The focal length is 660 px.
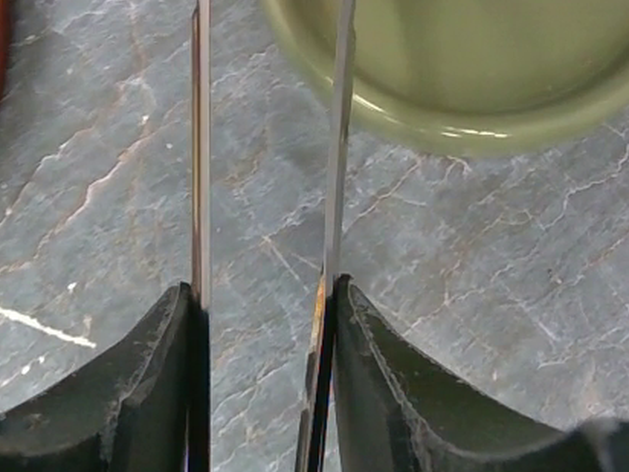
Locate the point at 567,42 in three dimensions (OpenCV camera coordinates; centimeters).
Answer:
(8.9, -6.9, 23.8)

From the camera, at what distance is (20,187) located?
0.25m

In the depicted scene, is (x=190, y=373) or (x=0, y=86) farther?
(x=0, y=86)

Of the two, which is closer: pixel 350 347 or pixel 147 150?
pixel 350 347

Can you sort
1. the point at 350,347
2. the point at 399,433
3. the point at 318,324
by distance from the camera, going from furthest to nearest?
the point at 318,324
the point at 350,347
the point at 399,433

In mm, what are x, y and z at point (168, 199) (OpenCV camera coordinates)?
(-55, -14, 244)

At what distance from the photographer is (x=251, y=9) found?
252mm

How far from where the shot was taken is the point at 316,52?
23.4 centimetres

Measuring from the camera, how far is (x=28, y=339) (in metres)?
0.24

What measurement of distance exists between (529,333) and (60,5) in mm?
217

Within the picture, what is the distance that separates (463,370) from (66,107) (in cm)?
17.7

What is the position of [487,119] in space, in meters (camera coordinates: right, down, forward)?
(0.059, -0.040, 0.229)

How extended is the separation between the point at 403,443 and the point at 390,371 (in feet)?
0.09

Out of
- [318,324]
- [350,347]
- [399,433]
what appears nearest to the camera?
[399,433]

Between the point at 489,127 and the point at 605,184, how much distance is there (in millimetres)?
49

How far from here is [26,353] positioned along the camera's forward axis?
23.9 centimetres

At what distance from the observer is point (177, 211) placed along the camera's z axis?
24.3 cm

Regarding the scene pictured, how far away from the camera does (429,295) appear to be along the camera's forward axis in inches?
9.33

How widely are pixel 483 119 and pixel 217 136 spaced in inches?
3.76

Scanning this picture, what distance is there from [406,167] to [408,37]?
4.7cm

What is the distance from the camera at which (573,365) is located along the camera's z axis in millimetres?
233

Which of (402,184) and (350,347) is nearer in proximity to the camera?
(350,347)

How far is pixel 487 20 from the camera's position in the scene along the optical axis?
0.24m
